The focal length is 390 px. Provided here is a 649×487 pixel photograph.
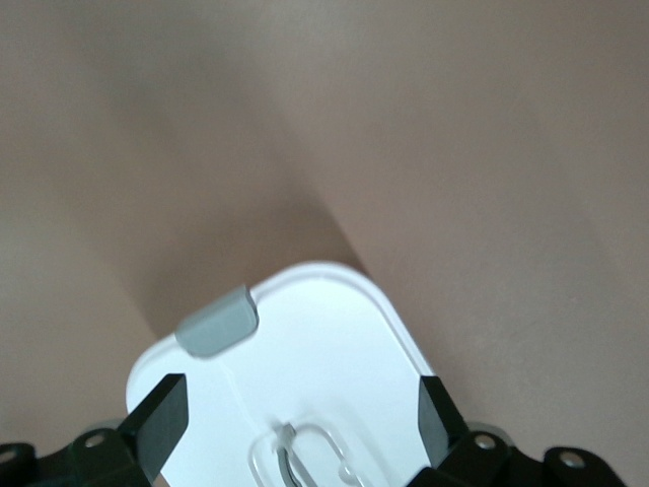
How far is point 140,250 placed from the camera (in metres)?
0.446

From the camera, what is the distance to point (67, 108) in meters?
0.426

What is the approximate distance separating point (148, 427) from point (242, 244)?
0.324 metres

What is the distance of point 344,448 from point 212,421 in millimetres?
105

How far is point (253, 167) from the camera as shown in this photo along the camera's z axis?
0.421 m

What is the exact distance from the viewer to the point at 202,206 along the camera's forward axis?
0.432 metres

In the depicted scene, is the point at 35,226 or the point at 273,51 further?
the point at 35,226

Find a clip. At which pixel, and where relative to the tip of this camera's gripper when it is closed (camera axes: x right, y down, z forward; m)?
(216, 322), offset (-0.070, -0.008, 0.121)

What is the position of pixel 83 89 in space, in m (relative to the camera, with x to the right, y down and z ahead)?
(-0.264, -0.171, 0.422)

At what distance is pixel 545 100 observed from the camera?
38.7 centimetres

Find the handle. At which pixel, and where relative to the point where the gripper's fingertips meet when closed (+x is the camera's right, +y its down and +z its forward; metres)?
(286, 466), offset (-0.021, 0.106, 0.137)

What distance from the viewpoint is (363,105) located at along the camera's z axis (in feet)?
1.316

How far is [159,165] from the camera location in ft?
1.406

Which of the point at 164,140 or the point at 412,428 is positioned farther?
the point at 164,140

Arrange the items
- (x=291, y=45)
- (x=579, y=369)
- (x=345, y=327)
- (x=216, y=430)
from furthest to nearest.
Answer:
(x=579, y=369) → (x=291, y=45) → (x=216, y=430) → (x=345, y=327)

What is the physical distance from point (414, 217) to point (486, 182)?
0.267ft

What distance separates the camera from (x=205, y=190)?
429 millimetres

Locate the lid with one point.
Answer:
[335,346]

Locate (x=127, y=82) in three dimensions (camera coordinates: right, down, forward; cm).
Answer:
(-21.4, -17.7, 41.6)

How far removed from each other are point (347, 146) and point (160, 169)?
0.674 feet
